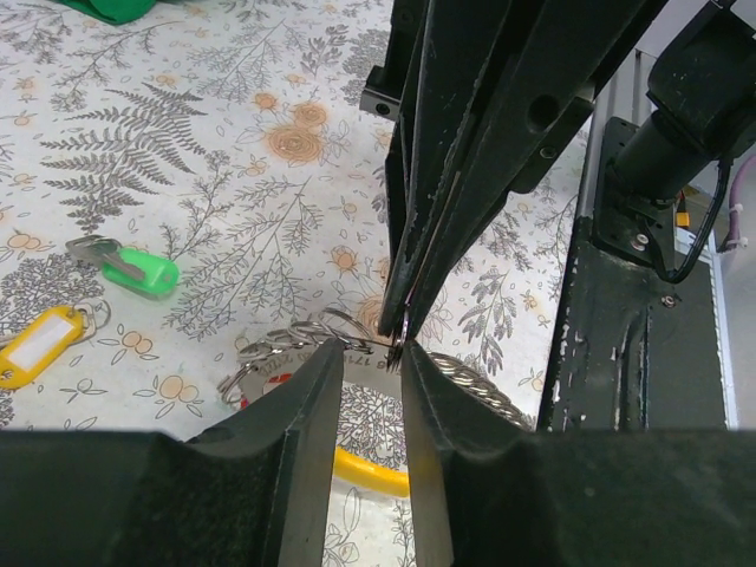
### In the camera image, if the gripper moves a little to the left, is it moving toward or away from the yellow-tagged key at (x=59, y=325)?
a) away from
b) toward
b

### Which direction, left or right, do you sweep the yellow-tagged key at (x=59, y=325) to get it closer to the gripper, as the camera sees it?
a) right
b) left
a

